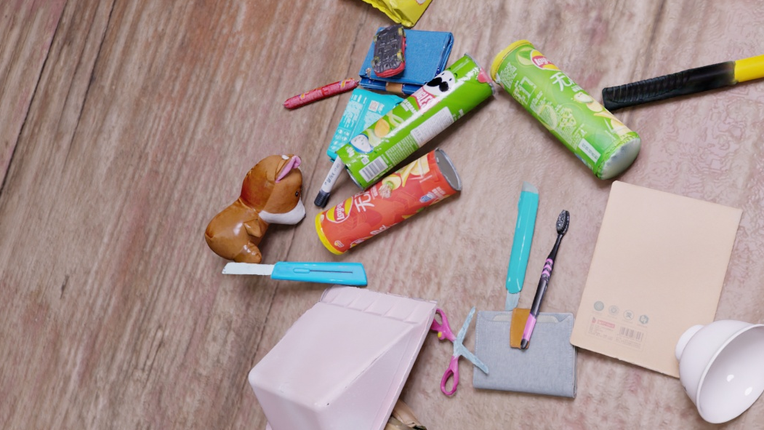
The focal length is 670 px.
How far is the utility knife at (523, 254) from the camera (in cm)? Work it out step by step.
Edge pixels: (531, 184), (510, 311)
Actual size across the line of sight ≈ 17.1 cm
Size in the image = √((531 - 510)² + (311 - 184)²) = 129 px
Distance from the camera = focal length × actual size / size in the image = 670 × 17.1 / 129 = 88.8 cm
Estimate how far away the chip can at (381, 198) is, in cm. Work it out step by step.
Edge pixels: (319, 239), (454, 167)
Actual size across the line of sight ≈ 22.4 cm
Size in the image = √((454 - 319)² + (239 - 167)²) = 153 px
Distance from the camera = focal length × actual size / size in the image = 670 × 22.4 / 153 = 98.1 cm
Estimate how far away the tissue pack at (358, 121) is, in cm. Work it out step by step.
Edge pixels: (330, 160), (402, 98)
Actual size across the line of sight ≈ 14.5 cm
Size in the image = √((402 - 330)² + (160 - 98)²) = 95 px
Distance from the camera = focal length × actual size / size in the image = 670 × 14.5 / 95 = 102.3 cm
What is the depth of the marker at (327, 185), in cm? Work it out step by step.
Edge pixels: (341, 159), (317, 207)
Actual size across the line of sight ≈ 8.2 cm
Size in the image = √((341 - 317)² + (207 - 159)²) = 54 px
Distance from the camera = focal length × actual size / size in the image = 670 × 8.2 / 54 = 101.7 cm
